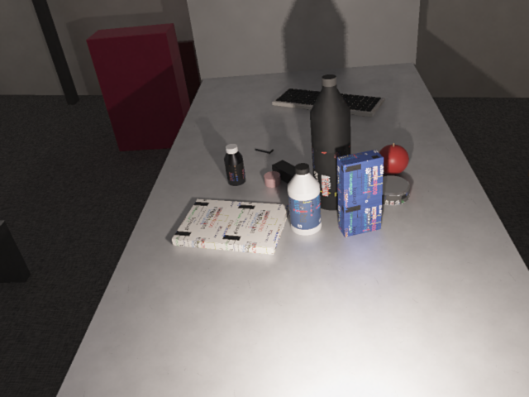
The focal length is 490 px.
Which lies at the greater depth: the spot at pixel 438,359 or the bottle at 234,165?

The bottle at 234,165.

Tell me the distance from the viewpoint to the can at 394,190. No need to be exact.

1.1 meters.

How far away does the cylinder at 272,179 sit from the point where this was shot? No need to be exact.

1.3 meters.

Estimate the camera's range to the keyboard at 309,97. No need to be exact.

1.7 meters.

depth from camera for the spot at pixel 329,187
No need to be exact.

1.1 meters.

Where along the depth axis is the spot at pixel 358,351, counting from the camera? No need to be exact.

0.8 meters.

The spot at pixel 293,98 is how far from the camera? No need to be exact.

1.7 meters.

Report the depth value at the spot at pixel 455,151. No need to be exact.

1.3 meters.

